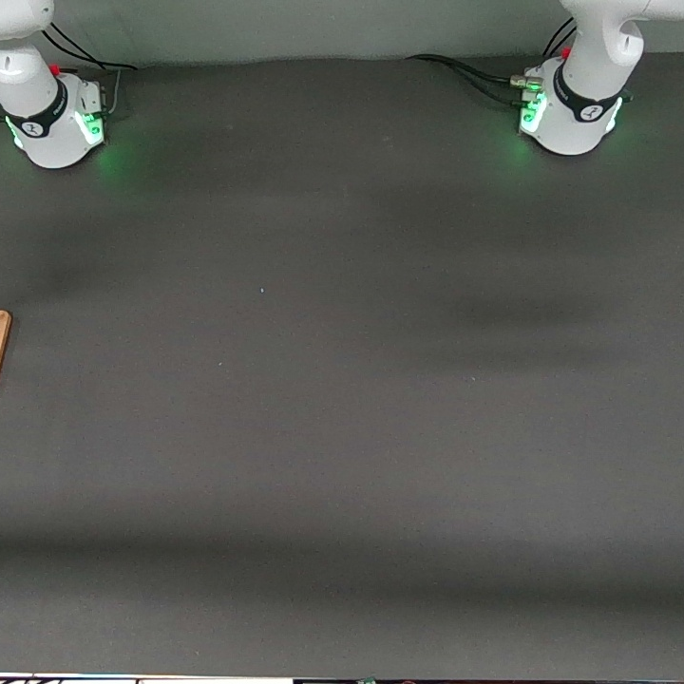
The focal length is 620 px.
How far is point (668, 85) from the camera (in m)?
1.276
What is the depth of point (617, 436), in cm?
102.8
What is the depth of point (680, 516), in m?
0.980
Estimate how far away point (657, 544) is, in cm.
96.7
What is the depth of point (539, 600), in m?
0.952
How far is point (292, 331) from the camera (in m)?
1.125
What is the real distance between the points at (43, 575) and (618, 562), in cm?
90.5
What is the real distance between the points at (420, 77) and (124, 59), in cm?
64.5
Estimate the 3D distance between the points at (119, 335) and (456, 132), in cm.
78.0
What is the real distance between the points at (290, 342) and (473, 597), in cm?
51.1
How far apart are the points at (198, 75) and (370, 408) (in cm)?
81.4
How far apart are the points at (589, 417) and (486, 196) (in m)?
0.456
